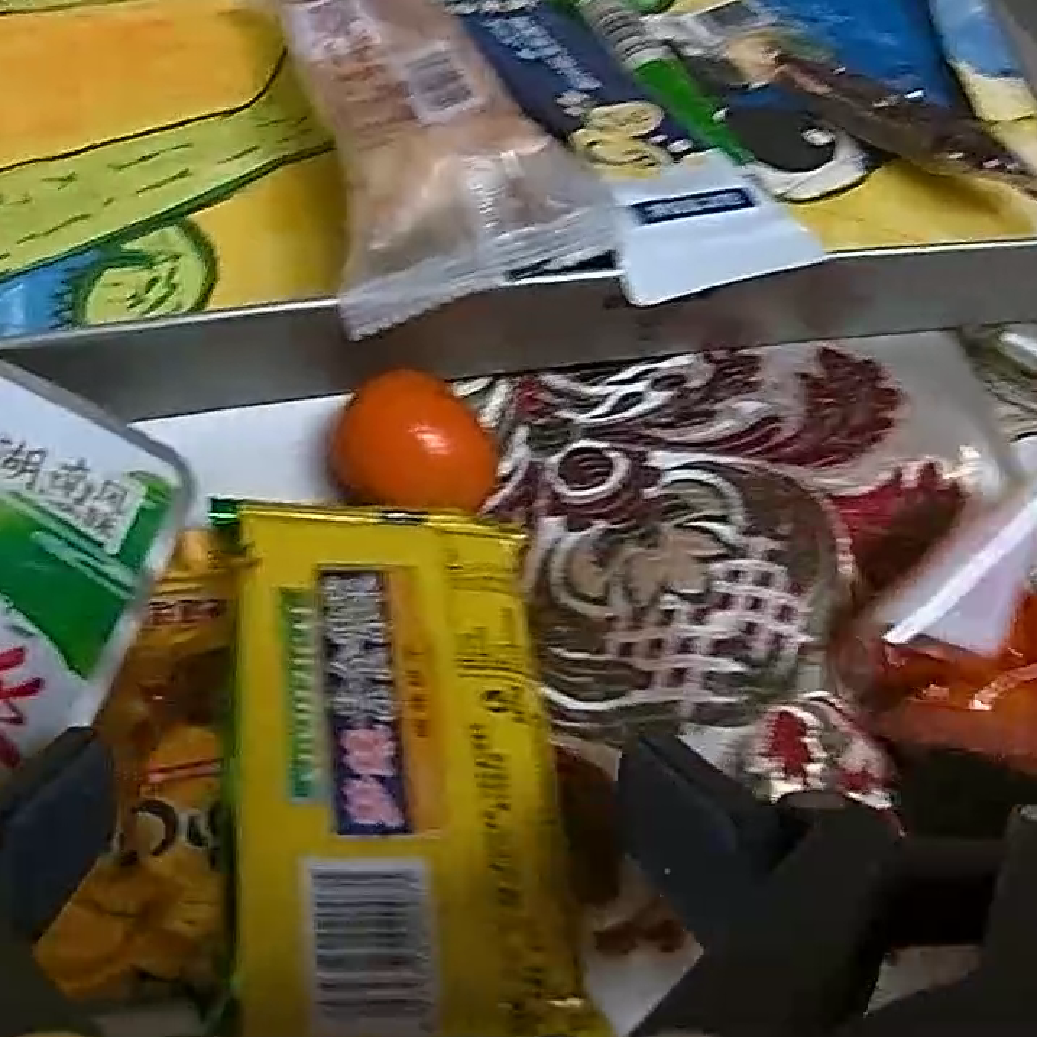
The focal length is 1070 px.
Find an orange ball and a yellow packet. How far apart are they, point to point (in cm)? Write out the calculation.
Orange ball: pixel (412, 443), depth ≈ 20.5 cm
Yellow packet: pixel (389, 728), depth ≈ 16.5 cm
Offset in the image plane ≈ 4.6 cm
Depth offset = 20.5 - 16.5 = 4.0 cm
Total distance = √(offset in the image plane² + depth offset²) = √(4.6² + 4.0²) = 6.1 cm
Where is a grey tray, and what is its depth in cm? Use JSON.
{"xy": [781, 301], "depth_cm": 22.4}
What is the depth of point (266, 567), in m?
0.182
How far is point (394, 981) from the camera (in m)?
0.142
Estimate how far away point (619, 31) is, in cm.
27.7
